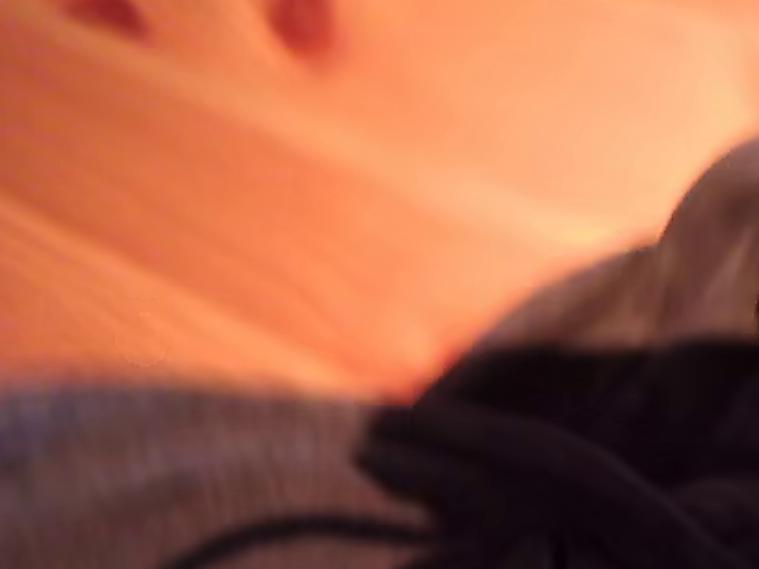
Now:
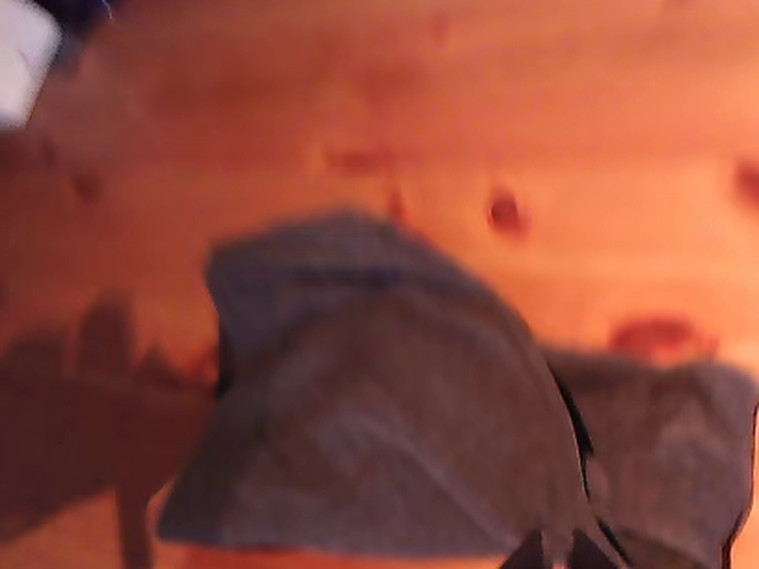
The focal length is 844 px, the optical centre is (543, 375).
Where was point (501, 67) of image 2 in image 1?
out of view
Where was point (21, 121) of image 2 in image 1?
out of view
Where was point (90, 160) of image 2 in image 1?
out of view
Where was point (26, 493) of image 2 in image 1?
out of view
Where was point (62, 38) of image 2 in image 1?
out of view
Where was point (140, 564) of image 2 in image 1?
out of view
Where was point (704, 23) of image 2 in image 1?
out of view
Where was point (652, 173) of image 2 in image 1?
out of view
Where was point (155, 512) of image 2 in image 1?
out of view
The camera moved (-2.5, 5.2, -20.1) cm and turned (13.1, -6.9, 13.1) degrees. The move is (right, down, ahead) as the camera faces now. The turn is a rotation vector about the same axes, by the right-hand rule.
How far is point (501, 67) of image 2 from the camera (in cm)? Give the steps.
In image 1: out of view, so can't triangulate
Depth ≈ 45.2 cm
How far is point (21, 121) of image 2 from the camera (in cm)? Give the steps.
In image 1: out of view, so can't triangulate
Depth ≈ 68.9 cm
